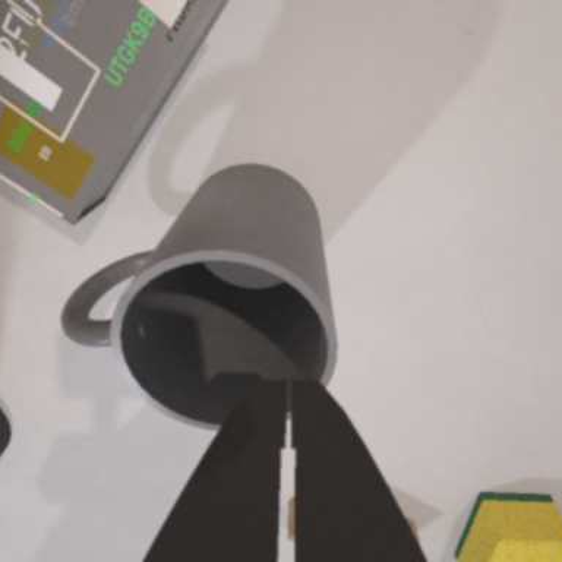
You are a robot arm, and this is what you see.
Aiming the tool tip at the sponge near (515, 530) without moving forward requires 16.1 cm right and 22.3 cm down.
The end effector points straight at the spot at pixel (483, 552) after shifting 14.5 cm right and 25.2 cm down.
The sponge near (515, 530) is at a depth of 29.9 cm.
